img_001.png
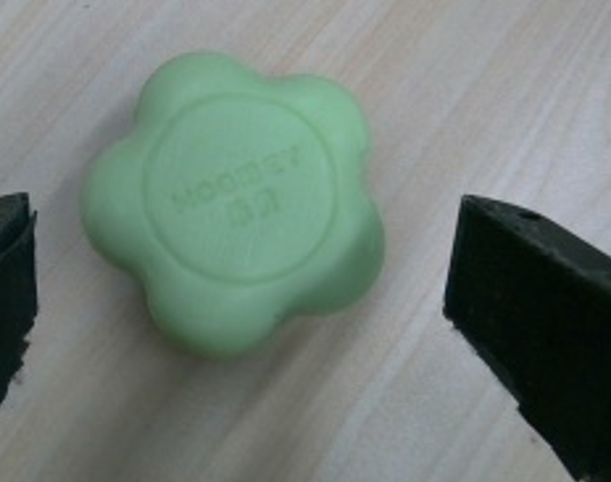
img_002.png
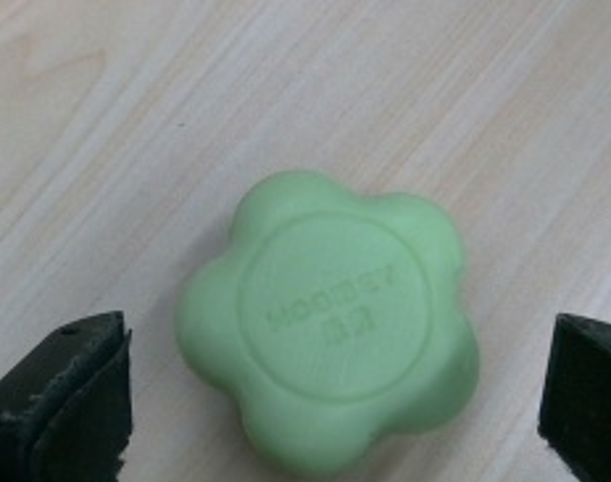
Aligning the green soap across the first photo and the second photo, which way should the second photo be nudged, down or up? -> up
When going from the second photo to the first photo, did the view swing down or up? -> down
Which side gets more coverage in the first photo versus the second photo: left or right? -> right
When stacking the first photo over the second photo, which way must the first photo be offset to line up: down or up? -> down
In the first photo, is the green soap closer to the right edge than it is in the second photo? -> no
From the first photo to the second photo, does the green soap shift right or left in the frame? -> right
